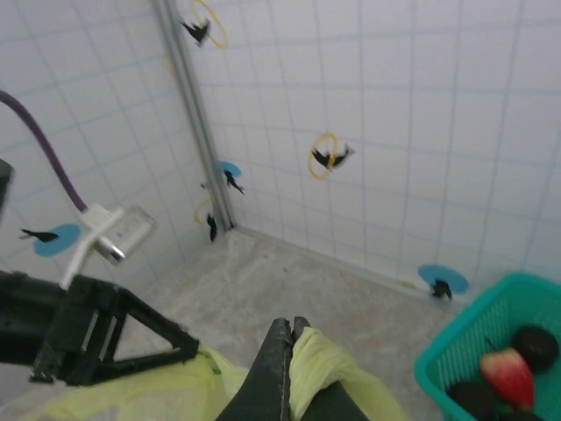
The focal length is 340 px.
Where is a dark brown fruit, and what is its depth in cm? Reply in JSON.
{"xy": [474, 396], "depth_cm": 42.1}
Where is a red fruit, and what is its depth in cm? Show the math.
Location: (505, 370)
Edges: (495, 391), (528, 366)
Size in the image = √((528 - 495)² + (391 - 366)²) = 41 px
Physical size ≈ 5.5 cm
Distance from the camera = focal length × physical size / size in the image = 340 × 5.5 / 41 = 45.6 cm
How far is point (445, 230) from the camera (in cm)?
57.7
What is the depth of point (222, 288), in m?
0.743
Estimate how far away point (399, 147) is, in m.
0.555
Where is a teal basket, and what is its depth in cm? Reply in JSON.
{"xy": [524, 298], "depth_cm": 50.7}
